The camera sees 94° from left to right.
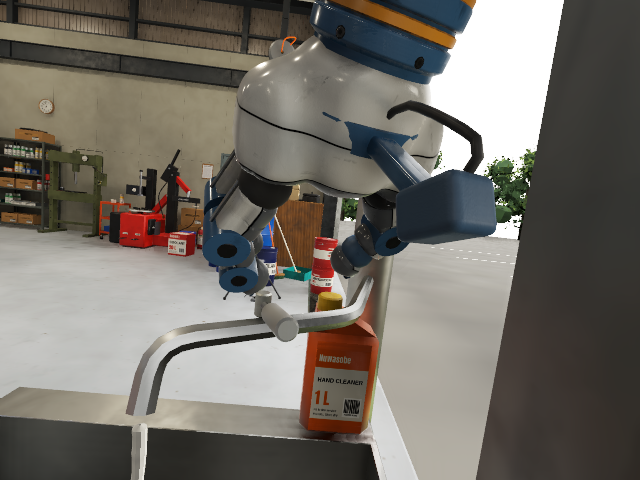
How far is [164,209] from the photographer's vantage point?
6.675 m

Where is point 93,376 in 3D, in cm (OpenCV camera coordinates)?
(-130.6, 78.7, 172.2)

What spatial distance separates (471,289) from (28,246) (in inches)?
284.76

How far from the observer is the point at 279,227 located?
4696 mm

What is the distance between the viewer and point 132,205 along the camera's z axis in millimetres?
6643

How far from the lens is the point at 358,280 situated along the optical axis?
1.866 ft

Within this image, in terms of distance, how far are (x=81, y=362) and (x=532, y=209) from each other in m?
2.410

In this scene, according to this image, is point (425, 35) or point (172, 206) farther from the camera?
point (172, 206)

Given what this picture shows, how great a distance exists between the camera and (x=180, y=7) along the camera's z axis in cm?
633.5

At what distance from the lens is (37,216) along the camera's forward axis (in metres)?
6.287

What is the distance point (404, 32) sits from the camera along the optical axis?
101 millimetres

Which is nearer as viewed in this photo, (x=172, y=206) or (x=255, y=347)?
(x=255, y=347)

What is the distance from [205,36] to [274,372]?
7.206 m

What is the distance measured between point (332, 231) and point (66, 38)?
6.855m

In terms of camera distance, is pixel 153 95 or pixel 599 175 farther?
pixel 153 95

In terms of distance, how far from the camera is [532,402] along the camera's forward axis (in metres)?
0.338

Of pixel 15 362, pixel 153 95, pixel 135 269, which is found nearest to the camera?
pixel 15 362

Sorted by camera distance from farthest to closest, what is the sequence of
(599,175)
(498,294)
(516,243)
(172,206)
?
(516,243) > (172,206) > (498,294) > (599,175)

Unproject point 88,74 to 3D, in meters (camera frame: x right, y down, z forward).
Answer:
(-4.894, -3.499, 6.314)

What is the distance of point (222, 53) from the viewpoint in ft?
20.835

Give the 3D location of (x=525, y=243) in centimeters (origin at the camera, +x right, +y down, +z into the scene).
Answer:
(25.8, 0.4, 37.5)

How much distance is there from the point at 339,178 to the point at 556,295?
323mm

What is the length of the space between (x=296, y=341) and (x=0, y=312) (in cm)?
236.9
